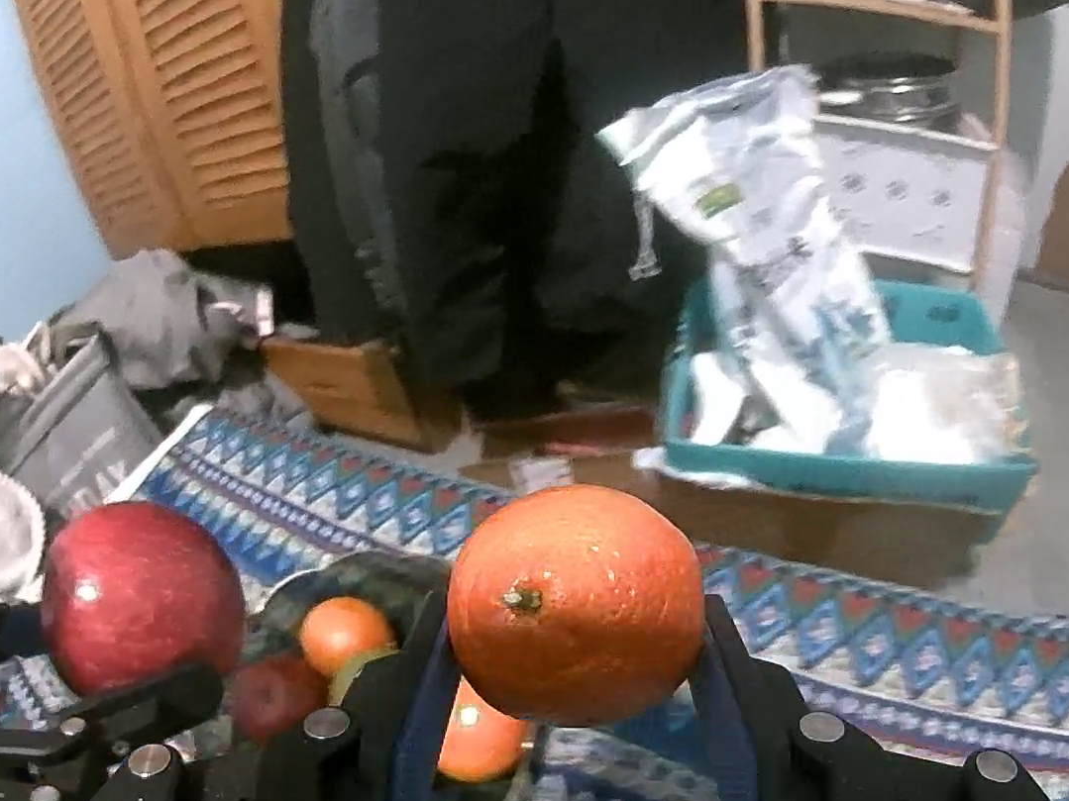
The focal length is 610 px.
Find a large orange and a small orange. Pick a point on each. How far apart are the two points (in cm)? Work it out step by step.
Large orange: pixel (579, 592), depth ≈ 9.1 cm
Small orange: pixel (342, 628), depth ≈ 36.5 cm
Gap across the image ≈ 17.4 cm
Depth gap = 36.5 - 9.1 = 27.4 cm
Total distance = √(gap across the image² + depth gap²) = √(17.4² + 27.4²) = 32.5 cm
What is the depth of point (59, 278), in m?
0.915
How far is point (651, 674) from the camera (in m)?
0.092
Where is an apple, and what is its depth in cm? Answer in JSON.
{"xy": [139, 587], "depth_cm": 13.1}
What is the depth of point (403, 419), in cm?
98.1
